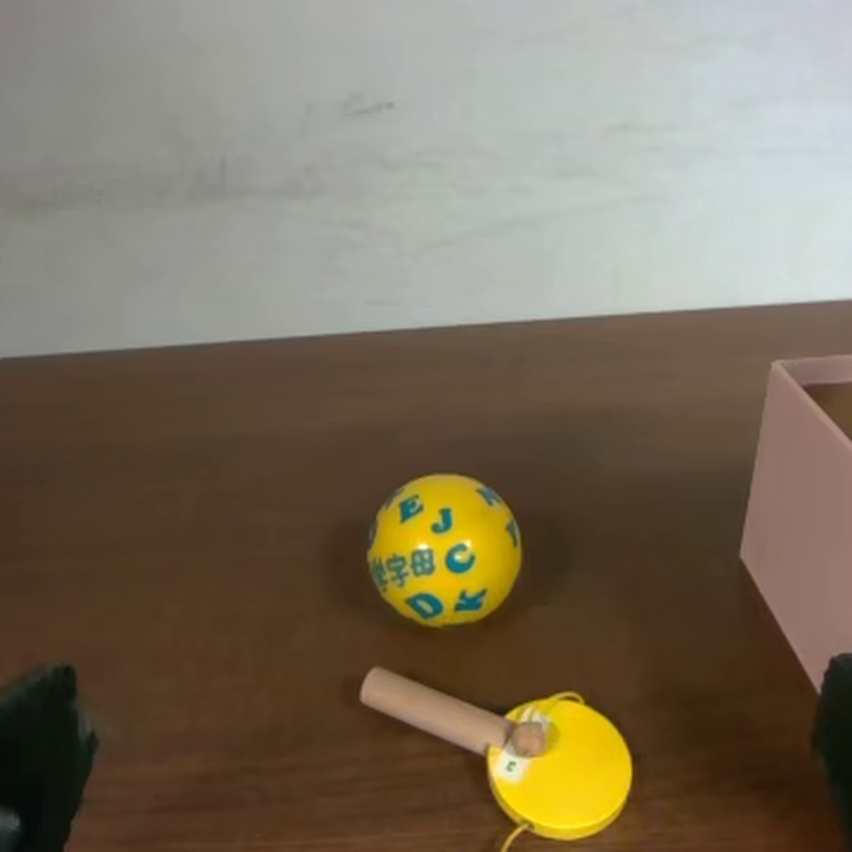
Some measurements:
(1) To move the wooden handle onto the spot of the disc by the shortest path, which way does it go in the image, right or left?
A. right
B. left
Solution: A
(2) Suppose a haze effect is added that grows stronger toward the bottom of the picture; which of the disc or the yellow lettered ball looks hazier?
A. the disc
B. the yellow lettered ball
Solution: A
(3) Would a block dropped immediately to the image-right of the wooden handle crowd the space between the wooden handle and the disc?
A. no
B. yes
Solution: B
